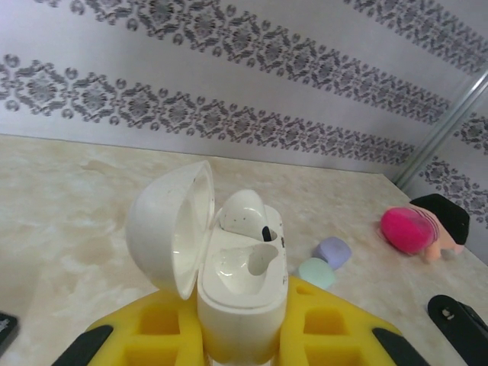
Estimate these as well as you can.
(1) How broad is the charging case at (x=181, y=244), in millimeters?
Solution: About 44 mm.
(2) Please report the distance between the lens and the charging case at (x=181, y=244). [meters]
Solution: About 0.07 m.
